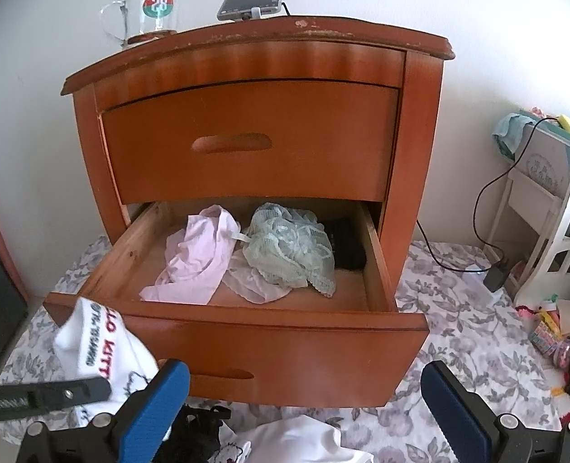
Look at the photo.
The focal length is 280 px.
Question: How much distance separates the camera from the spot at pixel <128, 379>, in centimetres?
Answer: About 16.2 centimetres.

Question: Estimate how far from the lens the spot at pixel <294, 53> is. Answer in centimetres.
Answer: About 25.4 centimetres.

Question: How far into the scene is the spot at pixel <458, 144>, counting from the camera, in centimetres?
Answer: About 59.7 centimetres.

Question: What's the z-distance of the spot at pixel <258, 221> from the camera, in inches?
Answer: About 15.4 inches.

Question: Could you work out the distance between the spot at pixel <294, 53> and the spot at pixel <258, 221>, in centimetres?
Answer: About 22.9 centimetres.

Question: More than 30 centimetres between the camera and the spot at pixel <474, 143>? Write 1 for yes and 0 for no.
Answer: 1

